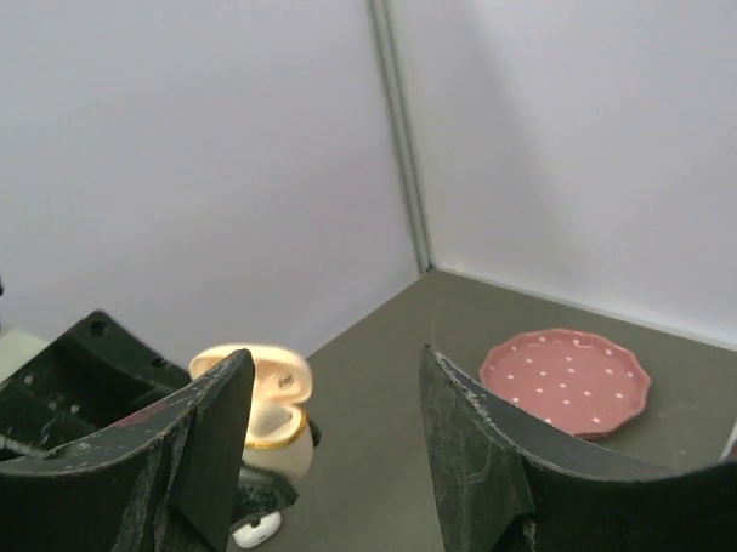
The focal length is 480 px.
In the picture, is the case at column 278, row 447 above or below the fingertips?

below

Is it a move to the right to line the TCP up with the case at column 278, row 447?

no

